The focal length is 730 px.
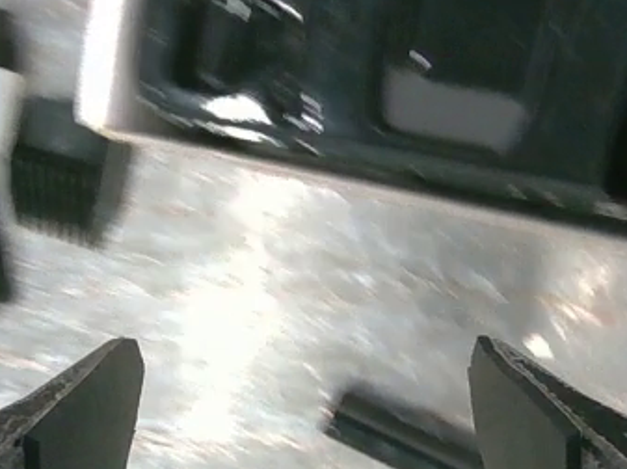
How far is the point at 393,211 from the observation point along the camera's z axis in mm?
262

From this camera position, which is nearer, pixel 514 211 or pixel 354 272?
pixel 514 211

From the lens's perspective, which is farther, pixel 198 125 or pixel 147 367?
pixel 147 367

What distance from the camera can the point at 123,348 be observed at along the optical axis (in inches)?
5.49

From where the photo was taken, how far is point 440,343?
0.26 meters

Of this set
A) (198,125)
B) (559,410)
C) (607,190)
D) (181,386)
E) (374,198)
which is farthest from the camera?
(181,386)

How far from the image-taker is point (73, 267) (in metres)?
0.29

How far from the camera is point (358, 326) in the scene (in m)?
0.27

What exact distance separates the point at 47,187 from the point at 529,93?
0.603ft

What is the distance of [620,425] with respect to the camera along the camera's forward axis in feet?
0.31

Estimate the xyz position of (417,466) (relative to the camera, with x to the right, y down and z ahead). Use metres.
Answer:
(0.038, 0.084, 0.261)

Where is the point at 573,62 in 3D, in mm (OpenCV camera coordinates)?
(71, -47, 197)

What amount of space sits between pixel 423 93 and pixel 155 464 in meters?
0.18

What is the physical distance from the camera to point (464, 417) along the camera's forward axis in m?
0.26

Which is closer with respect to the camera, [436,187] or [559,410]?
[559,410]

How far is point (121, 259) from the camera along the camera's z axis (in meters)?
0.29

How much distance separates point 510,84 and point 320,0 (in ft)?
0.19

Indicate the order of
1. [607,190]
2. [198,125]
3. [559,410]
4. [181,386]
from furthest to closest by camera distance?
[181,386]
[198,125]
[607,190]
[559,410]

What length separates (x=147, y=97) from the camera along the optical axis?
22.0cm

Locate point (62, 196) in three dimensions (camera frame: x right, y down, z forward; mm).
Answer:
(-98, -15, 283)

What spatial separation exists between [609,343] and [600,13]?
114mm

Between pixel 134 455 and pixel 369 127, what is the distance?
0.17 metres

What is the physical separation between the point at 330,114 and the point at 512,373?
0.11 m
